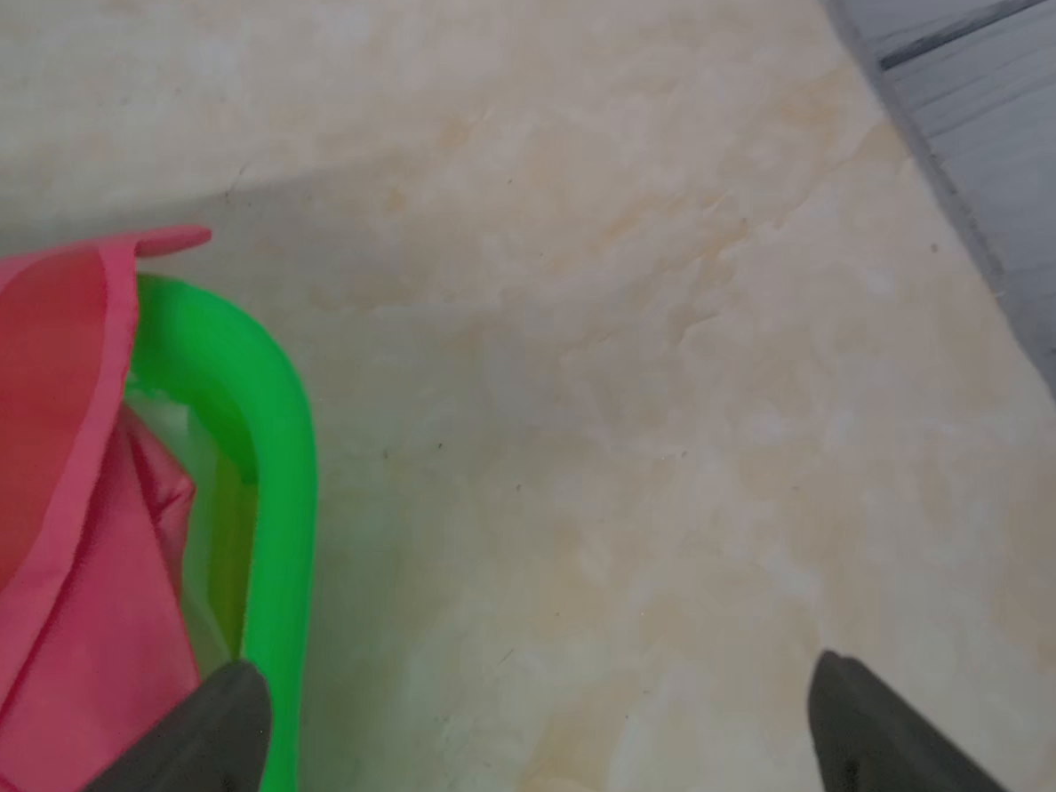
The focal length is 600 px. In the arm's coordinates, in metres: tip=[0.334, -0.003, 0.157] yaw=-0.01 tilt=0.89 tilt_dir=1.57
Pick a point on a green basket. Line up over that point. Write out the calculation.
Green basket: at (207, 356)
Where the gripper would land: (549, 635)
Offset right in the image: about -0.096 m
Offset up in the image: about 0.067 m
Image right, in the arm's axes = (cos(yaw), sin(yaw)) = (cos(-0.01), sin(-0.01)) = (1.000, -0.010)
Image up, in the arm's axes = (-sin(yaw), cos(yaw)) = (0.010, 1.000)
Move = offset right * image right + offset up * image up = -0.096 * (1.000, -0.010) + 0.067 * (0.010, 1.000) = (-0.095, 0.068) m
Target = tip + move = (0.334, -0.003) + (-0.095, 0.068) = (0.239, 0.065) m
Distance to move = sqrt((-0.095)^2 + 0.068^2) = 0.117 m
Already lined up (within 0.02 m)? 0.117 >= 0.02, so no
